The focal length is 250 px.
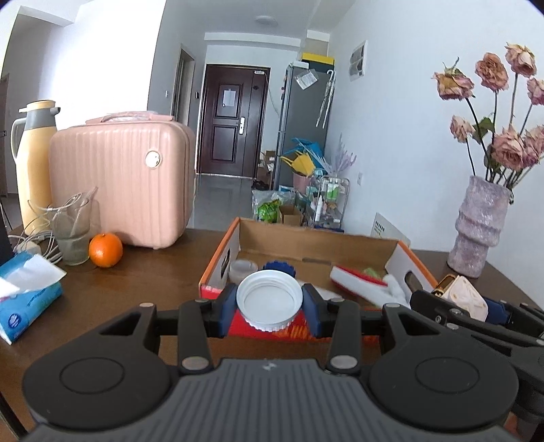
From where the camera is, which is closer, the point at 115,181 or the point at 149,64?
the point at 115,181

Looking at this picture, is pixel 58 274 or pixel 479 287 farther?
pixel 479 287

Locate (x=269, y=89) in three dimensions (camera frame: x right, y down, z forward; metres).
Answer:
(-0.031, -2.447, 4.090)

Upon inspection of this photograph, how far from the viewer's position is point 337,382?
0.051m

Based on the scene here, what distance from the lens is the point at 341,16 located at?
2.182 m

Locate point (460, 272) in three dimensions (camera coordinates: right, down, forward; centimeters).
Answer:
(46.9, 11.2, 49.5)

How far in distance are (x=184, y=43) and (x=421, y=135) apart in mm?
3240

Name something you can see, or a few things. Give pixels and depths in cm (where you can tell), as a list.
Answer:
- pink suitcase (119, 184): 38.1 cm
- white plastic lid (269, 303): 13.8 cm
- blue tissue pack (26, 299)
- blue cap (279, 265)
- clear cup (242, 269)
- adapter (464, 299): 13.6 cm

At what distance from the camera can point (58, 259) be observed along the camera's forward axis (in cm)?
34.8

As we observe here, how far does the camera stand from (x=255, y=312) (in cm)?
13.4

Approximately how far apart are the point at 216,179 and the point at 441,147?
3.891m

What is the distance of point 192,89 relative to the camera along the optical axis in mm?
3522

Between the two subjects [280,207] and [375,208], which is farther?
[280,207]

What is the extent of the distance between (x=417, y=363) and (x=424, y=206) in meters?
1.177

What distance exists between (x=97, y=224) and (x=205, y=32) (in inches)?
179.69

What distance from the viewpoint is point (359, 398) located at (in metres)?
0.045

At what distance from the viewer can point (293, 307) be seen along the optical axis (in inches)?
5.32

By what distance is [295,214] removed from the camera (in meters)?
2.380
